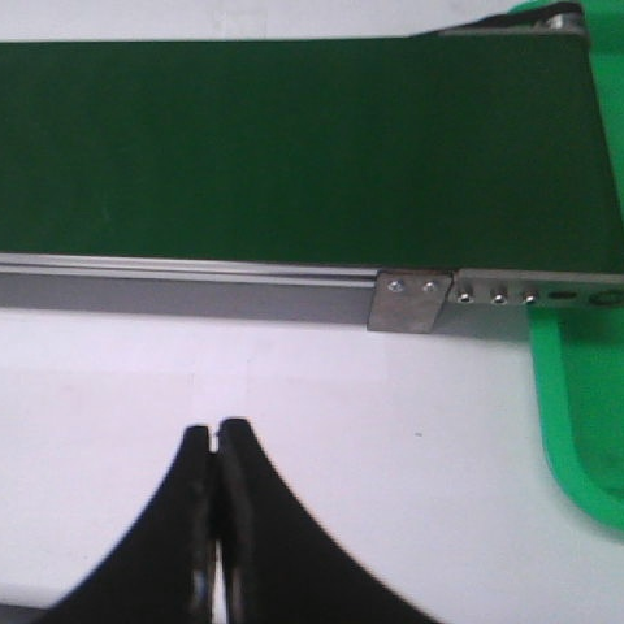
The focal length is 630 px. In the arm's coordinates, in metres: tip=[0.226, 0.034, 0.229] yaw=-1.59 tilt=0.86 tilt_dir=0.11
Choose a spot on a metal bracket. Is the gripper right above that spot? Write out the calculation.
Metal bracket: at (407, 299)
Spot straight below the gripper: (288, 571)
Offset right in the picture ≈ 0.067 m
Offset up in the picture ≈ 0.112 m
Picture right, in the arm's axes = (cos(yaw), sin(yaw)) = (cos(-1.59), sin(-1.59)) = (-0.019, -1.000)
Picture up, in the arm's axes = (-sin(yaw), cos(yaw)) = (1.000, -0.019)
Move = offset right * picture right + offset up * picture up = 0.067 * (-0.019, -1.000) + 0.112 * (1.000, -0.019) = (0.111, -0.069) m
Goal = tip + move = (0.226, 0.034) + (0.111, -0.069) = (0.337, -0.035) m
Length of the move = sqrt(0.111^2 + (-0.069)^2) = 0.131 m
Lined up (within 0.02 m)? 0.131 >= 0.02, so no
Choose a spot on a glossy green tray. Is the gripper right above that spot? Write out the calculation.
Glossy green tray: at (581, 347)
Spot straight below the gripper: (288, 571)
Offset right in the picture ≈ 0.155 m
Offset up in the picture ≈ 0.099 m
Picture right, in the arm's axes = (cos(yaw), sin(yaw)) = (cos(-1.59), sin(-1.59)) = (-0.019, -1.000)
Picture up, in the arm's axes = (-sin(yaw), cos(yaw)) = (1.000, -0.019)
Move = offset right * picture right + offset up * picture up = 0.155 * (-0.019, -1.000) + 0.099 * (1.000, -0.019) = (0.096, -0.157) m
Goal = tip + move = (0.226, 0.034) + (0.096, -0.157) = (0.322, -0.123) m
Length of the move = sqrt(0.096^2 + (-0.157)^2) = 0.184 m
Lined up (within 0.02 m)? 0.184 >= 0.02, so no
